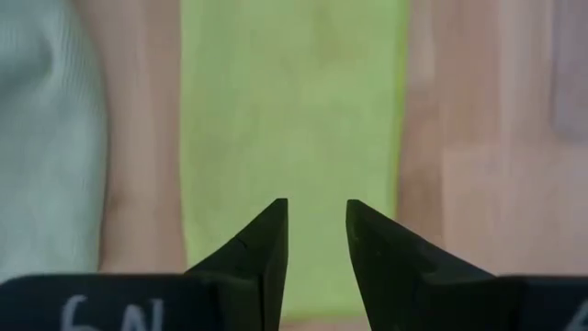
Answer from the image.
Across and up/down, how far is the cloth at (51, 101) from where the TCP is pointing?
A: right 0.152 m, then down 0.031 m
B: left 0.152 m, then down 0.031 m
C: right 0.152 m, then up 0.031 m
D: left 0.152 m, then up 0.031 m
D
Please give the horizontal and the vertical move that line up the jaws with the lime green towel at (292, 62).
A: left 0.011 m, then up 0.051 m
B: left 0.011 m, then down 0.051 m
A
Moving forward 0.06 m along where it's aimed, does the hand stay short of the lime green towel at (292, 62)?
A: No
B: Yes
B
Determine the axial distance between the fingertips and the cloth at (51, 101).
A: 0.040 m
B: 0.056 m
C: 0.080 m
C
